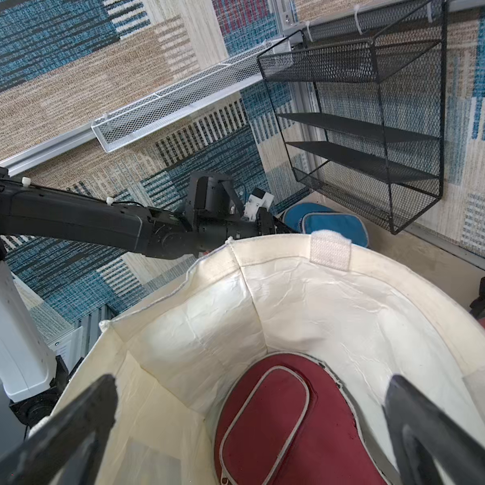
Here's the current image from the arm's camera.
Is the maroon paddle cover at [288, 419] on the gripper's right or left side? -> Right
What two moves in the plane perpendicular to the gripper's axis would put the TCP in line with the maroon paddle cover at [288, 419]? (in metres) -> 0.043 metres right / 0.248 metres down
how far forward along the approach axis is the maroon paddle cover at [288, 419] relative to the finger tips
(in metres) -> 0.147 metres
